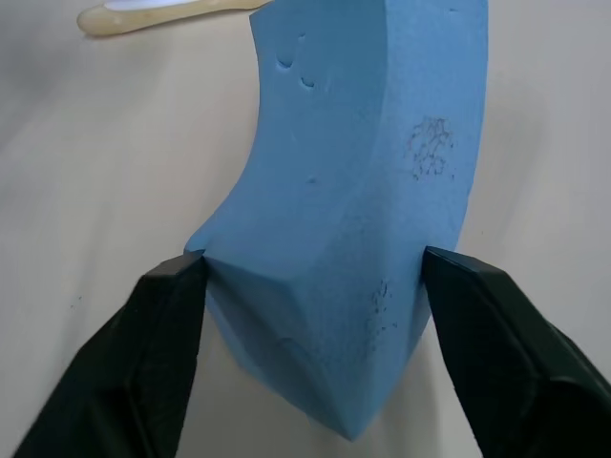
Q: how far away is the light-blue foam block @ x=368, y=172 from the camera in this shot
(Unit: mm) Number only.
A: 79
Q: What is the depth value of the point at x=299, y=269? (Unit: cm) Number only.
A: 7.3
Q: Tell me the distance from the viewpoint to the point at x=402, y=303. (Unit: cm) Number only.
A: 9.1
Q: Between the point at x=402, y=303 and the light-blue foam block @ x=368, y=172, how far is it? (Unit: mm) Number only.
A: 34
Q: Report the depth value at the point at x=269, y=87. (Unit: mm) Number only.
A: 104
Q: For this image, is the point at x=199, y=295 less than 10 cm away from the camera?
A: yep
